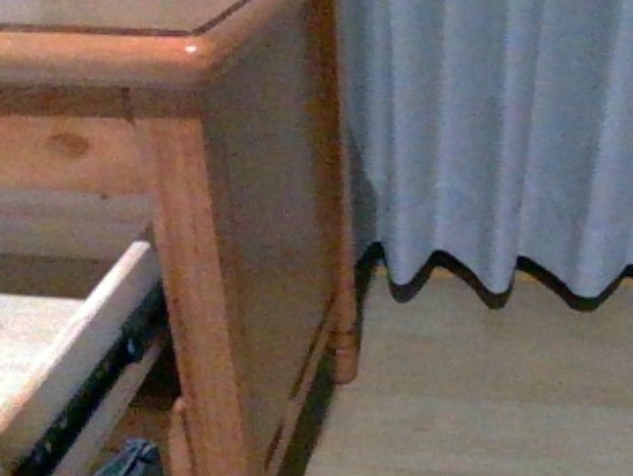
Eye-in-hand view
depth at pixel 353,434:
34.8 inches
depth reading for pixel 174,210:
17.8 inches
distance pixel 174,210 to pixel 340,57:
14.6 inches
pixel 532,462 or pixel 428,159 in front:
pixel 532,462
